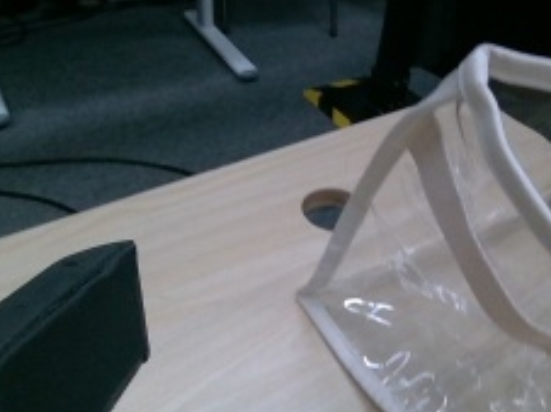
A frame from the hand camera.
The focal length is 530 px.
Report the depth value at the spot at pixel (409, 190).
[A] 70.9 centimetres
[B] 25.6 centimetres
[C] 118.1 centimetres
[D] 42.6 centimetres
[D] 42.6 centimetres
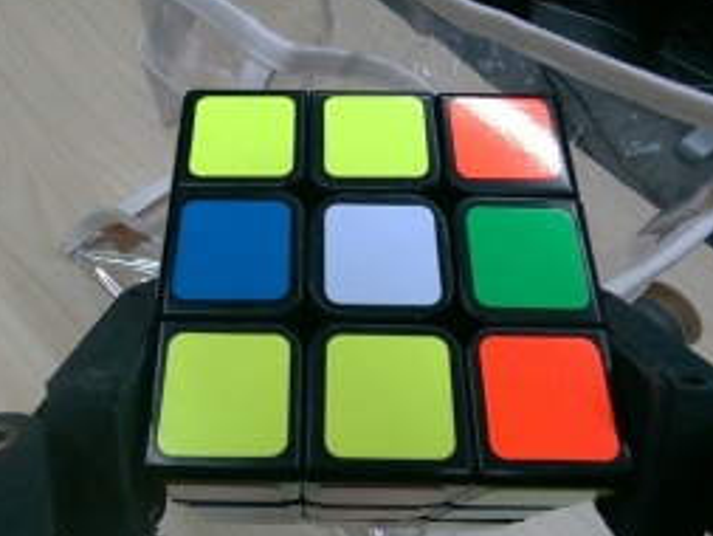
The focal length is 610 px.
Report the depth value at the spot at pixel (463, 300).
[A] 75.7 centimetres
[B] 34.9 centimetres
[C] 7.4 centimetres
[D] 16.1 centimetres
[C] 7.4 centimetres
